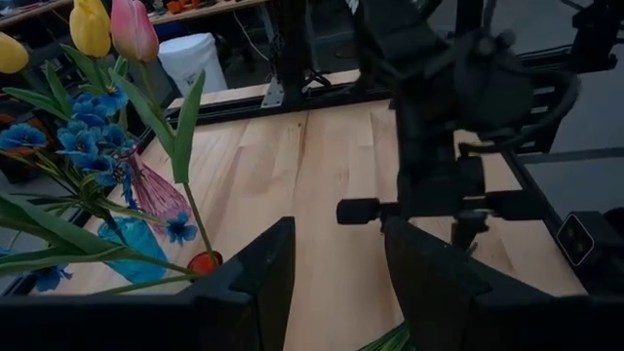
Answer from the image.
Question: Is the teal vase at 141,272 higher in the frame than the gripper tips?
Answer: No.

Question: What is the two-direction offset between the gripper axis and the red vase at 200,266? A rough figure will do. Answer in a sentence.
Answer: To line the gripper up with the red vase at 200,266 in its own frame, it should move 0.12 m left and 0.13 m down.

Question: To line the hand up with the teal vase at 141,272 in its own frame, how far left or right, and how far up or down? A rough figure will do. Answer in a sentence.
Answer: In the end effector's frame, pointing the fingers straight at the teal vase at 141,272 calls for a shift of 0.24 m left and 0.21 m down.

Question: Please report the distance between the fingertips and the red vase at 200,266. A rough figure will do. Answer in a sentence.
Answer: The red vase at 200,266 sits 0.25 m from the gripper's fingertips.

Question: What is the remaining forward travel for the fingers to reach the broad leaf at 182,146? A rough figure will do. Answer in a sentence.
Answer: Moving straight along its axis, the tool tip reaches the level of the broad leaf at 182,146 after 0.16 m.

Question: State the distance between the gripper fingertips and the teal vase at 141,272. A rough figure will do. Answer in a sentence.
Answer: The teal vase at 141,272 lies roughly 0.41 m from the fingertips.

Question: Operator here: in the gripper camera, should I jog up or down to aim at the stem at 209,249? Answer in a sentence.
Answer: Seen from the hand camera, aiming at the stem at 209,249 calls for a shift down.

